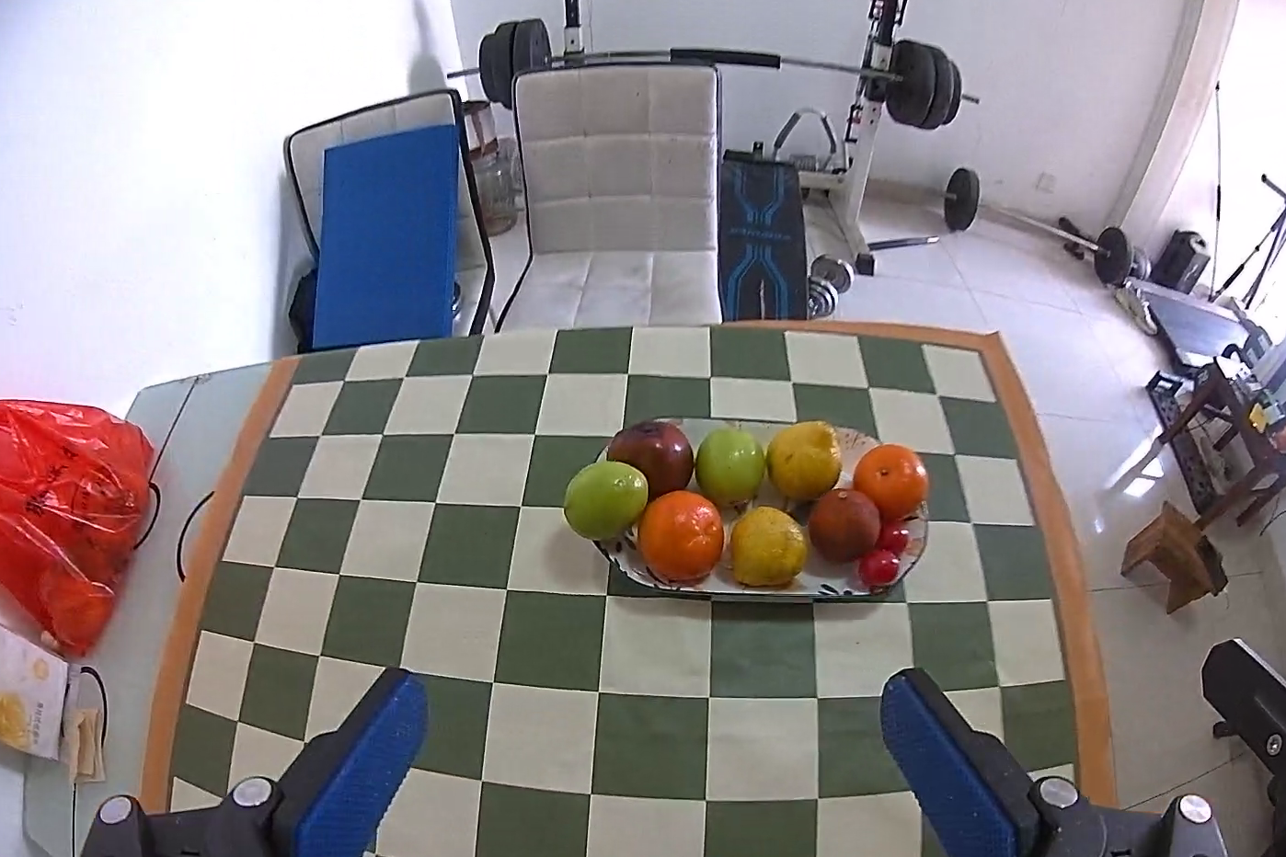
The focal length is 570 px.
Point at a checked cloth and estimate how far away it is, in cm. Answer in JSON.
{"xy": [499, 729], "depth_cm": 37.1}
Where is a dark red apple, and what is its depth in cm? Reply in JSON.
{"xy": [651, 455], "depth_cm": 40.6}
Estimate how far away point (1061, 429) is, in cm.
139.1
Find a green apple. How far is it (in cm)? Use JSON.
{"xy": [729, 462], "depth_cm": 41.5}
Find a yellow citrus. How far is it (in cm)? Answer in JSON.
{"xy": [800, 460], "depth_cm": 40.9}
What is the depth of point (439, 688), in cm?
38.6
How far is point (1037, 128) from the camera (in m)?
1.54
